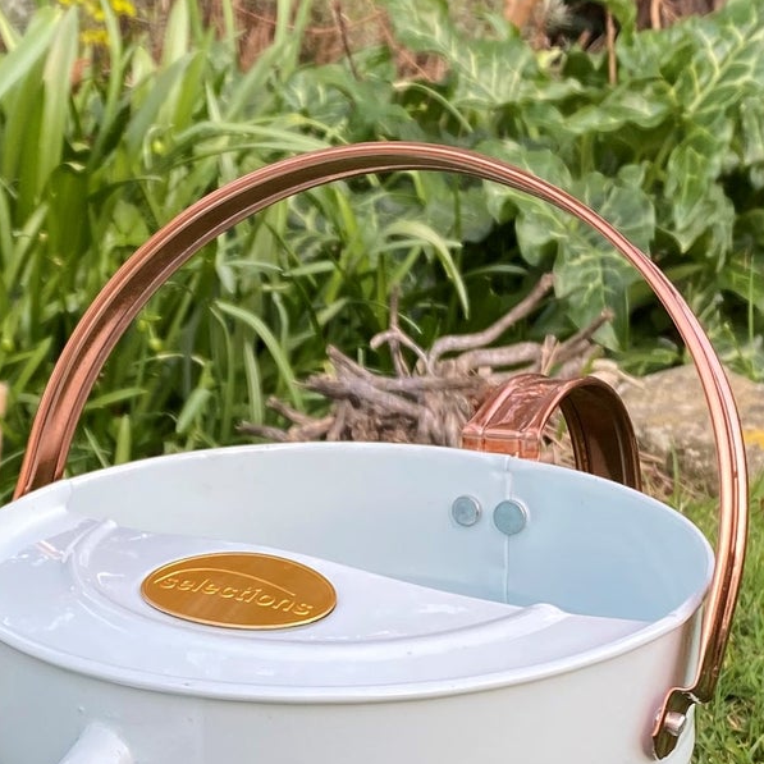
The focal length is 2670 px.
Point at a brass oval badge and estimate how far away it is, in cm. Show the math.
Pixel: (239, 591)
Edges: (143, 585), (334, 596)
Apparent span = √((334 - 143)² + (596 - 585)²) = 191 px
Real span ≈ 5.2 cm
Depth = focal length · real span / apparent span = 2670 · 5.2 / 191 = 72.7 cm
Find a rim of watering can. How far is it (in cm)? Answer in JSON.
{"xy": [323, 685], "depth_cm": 66.5}
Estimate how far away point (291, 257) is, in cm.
152.1
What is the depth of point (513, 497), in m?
0.805
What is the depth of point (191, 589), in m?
0.727
